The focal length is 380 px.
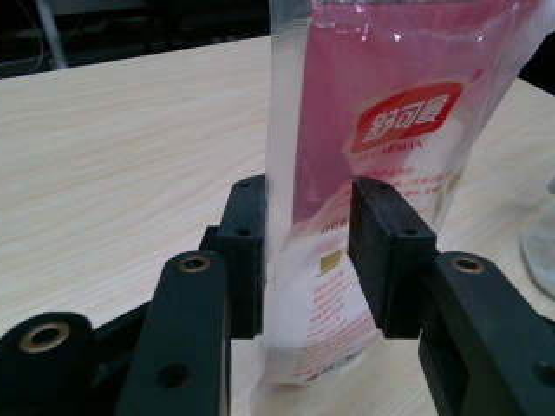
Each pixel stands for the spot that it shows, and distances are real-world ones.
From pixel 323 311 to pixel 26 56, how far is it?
1824 millimetres

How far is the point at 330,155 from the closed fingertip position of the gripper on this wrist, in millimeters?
29

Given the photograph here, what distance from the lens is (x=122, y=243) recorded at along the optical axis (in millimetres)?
266

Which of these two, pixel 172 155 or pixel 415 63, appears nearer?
pixel 415 63

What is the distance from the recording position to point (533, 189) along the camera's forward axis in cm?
36.5

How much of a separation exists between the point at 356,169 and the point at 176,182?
0.805 ft

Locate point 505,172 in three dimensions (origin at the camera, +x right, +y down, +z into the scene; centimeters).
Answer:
(23.4, -3.7, 38.0)

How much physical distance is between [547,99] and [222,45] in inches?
17.85

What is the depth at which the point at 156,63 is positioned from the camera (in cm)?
45.3

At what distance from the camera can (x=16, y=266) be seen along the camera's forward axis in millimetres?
244

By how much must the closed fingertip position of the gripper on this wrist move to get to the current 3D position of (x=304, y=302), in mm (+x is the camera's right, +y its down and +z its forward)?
(-3, 31, 21)

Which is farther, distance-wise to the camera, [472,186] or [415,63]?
[472,186]

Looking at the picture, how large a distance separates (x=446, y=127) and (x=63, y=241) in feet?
0.834

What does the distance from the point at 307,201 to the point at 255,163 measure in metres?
0.254

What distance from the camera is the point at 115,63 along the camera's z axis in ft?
1.446

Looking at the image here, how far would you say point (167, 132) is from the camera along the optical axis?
360 millimetres

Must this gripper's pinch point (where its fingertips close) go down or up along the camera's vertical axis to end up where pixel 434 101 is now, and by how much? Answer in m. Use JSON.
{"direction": "up", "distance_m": 0.031}

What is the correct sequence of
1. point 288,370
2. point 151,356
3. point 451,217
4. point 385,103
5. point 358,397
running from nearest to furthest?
point 151,356 < point 385,103 < point 288,370 < point 358,397 < point 451,217

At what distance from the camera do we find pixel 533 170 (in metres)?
0.387

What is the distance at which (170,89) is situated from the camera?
0.415 m

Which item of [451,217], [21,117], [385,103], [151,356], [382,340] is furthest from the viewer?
[21,117]

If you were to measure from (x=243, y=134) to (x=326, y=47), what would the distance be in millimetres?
307

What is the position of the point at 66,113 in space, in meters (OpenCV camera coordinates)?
(-0.201, -0.090, 0.363)

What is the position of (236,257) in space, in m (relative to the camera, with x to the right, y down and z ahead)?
(-0.009, 0.011, 0.081)

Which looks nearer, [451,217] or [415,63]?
[415,63]

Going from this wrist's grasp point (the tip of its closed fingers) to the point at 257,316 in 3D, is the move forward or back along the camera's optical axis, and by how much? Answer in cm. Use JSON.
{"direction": "back", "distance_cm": 2.4}

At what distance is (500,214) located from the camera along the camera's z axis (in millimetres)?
334
